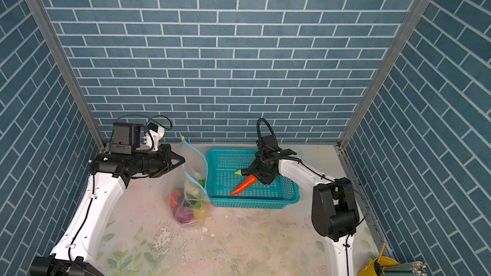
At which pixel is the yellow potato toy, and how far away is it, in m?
(202, 211), 0.912 m
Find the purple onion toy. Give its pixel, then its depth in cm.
(183, 214), 91.8 cm
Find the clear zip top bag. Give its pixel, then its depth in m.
(192, 206), 0.838 m
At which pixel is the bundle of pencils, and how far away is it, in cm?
(416, 270), 68.7 cm
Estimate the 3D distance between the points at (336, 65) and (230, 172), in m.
0.589
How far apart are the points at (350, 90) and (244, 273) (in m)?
0.845
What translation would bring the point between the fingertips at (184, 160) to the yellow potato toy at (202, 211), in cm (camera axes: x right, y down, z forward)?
4.9, 18.2, 14.9
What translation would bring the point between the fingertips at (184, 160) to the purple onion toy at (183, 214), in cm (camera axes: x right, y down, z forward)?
-1.9, 19.5, 15.5
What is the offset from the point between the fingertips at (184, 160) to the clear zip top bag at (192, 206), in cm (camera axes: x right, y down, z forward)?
2.0, 15.2, 7.5
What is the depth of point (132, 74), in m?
0.986
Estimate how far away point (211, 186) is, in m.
1.062
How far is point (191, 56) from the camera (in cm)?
93.0
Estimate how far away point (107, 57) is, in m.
0.938
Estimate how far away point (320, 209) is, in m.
0.587
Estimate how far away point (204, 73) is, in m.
0.983
